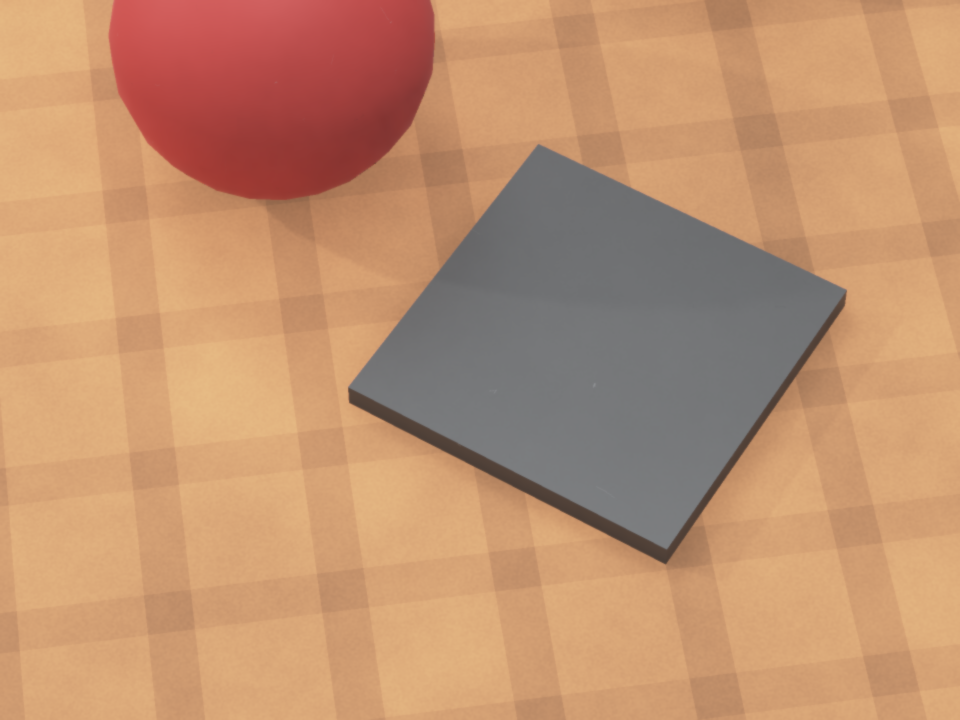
1. Camera distance of the tile at (x=599, y=351)?
30.9 inches.
2. Give me the depth of pixel (x=527, y=368).
30.8 inches.
3. depth of pixel (x=25, y=209)
32.2 inches.
4. Checking: how far is pixel (x=211, y=10) from my camera right now?
30.2 inches.
5. How far does the camera sit from pixel (x=770, y=377)?
30.7 inches.
6. Let me check the distance from pixel (x=536, y=414) to the tile at (x=599, y=351).
0.9 inches.
7. What distance separates pixel (x=619, y=234) from the camera?
31.7 inches.
